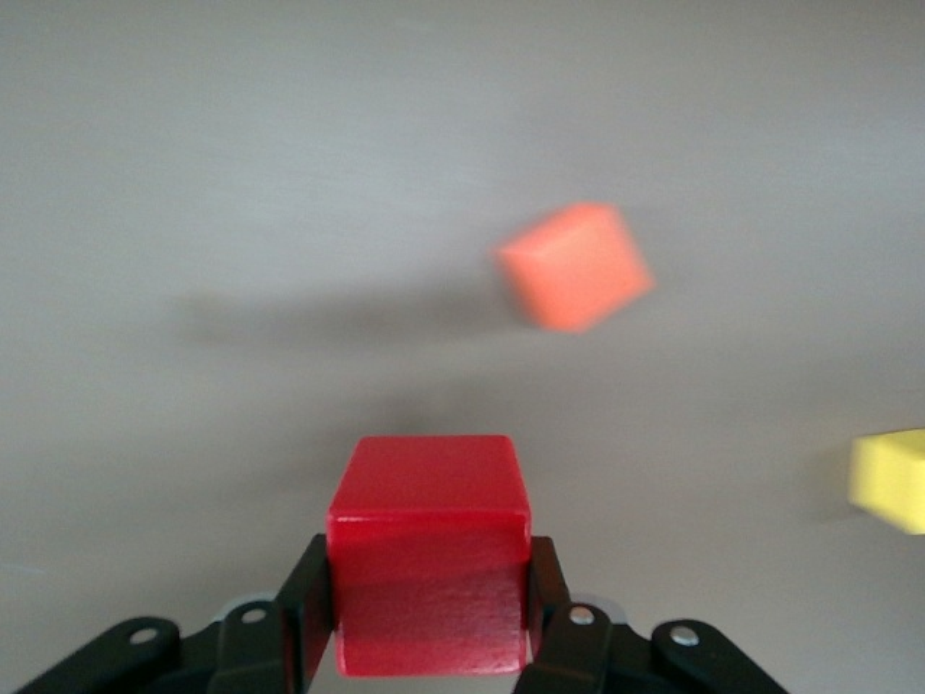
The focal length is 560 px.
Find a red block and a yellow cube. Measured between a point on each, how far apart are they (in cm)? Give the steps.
Red block: at (428, 513), depth ≈ 14.2 cm
Yellow cube: at (888, 461), depth ≈ 38.4 cm
Difference in the image plane ≈ 30.3 cm
Depth difference = 38.4 - 14.2 = 24.2 cm
Straight-line distance = √(difference in the image plane² + depth difference²) = √(30.3² + 24.2²) = 38.8 cm
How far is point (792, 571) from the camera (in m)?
0.404
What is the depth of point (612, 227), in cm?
28.8
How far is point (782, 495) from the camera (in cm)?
38.9
